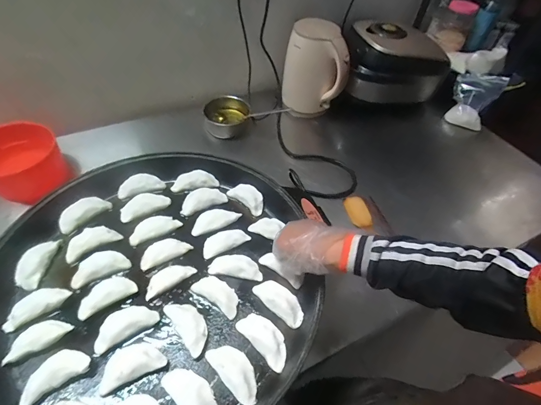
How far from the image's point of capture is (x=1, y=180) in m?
0.662

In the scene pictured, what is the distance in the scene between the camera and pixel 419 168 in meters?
1.098

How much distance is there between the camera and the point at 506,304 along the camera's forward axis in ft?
1.016

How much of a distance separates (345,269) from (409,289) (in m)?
0.083

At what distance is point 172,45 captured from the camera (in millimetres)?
845

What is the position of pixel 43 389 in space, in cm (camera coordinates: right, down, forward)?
(-31.3, 25.7, 42.3)

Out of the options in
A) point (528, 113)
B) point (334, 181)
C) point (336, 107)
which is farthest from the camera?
point (528, 113)

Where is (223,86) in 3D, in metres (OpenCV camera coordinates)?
(-0.144, -0.357, 0.942)

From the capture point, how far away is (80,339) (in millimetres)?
480

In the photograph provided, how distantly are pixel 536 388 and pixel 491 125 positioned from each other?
1.130 m

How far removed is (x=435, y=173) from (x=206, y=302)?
934 mm

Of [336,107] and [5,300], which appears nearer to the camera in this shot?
[5,300]

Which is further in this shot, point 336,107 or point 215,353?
point 336,107

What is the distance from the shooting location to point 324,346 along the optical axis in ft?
2.052

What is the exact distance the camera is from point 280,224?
0.611 metres

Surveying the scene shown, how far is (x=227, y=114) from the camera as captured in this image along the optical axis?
0.934 meters

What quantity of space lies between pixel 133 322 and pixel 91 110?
60.8 centimetres

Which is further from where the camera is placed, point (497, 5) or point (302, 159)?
point (497, 5)

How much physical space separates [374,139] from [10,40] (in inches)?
39.89

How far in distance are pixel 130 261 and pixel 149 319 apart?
0.125 metres

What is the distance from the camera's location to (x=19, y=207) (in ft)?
2.243

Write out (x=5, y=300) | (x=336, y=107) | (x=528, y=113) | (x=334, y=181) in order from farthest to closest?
(x=528, y=113) → (x=336, y=107) → (x=334, y=181) → (x=5, y=300)

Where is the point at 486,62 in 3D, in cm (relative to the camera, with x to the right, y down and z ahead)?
(67.8, -44.0, 96.4)
